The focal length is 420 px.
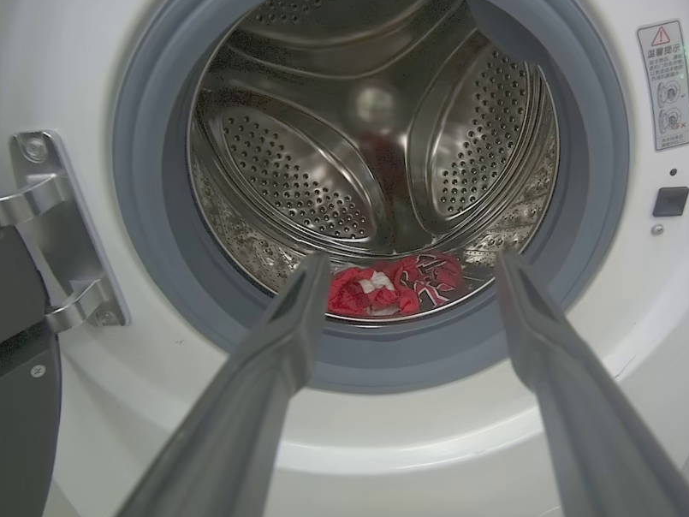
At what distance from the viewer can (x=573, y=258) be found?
0.964 feet

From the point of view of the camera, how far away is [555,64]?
23.7 centimetres

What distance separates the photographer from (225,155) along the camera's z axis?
2.252ft

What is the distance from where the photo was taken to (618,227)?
28.2 cm

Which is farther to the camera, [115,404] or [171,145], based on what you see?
[115,404]

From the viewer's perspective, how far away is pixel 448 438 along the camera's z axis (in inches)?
15.52

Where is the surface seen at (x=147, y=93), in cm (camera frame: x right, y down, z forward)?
(-11.2, -9.5, 25.8)

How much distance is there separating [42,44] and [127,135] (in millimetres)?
61

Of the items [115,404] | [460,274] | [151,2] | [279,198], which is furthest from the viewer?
[279,198]

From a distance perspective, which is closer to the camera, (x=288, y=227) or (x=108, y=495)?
(x=108, y=495)

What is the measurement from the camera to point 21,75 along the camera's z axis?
259 mm

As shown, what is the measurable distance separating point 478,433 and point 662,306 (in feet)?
0.655

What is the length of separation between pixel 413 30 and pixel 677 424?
1.826 feet

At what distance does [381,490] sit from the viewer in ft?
1.348

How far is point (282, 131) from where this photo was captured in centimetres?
65.7

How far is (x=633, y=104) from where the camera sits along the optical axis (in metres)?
0.236

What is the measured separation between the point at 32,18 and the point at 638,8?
0.334 meters

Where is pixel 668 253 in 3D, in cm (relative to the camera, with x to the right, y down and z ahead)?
(24.6, -0.3, 28.5)

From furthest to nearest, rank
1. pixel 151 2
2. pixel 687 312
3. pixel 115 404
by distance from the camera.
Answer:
pixel 115 404
pixel 687 312
pixel 151 2

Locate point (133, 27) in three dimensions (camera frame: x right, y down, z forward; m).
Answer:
(-0.114, -0.126, 0.243)

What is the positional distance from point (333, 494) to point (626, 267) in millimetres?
334

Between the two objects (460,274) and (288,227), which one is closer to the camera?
(460,274)

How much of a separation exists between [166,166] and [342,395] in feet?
0.745
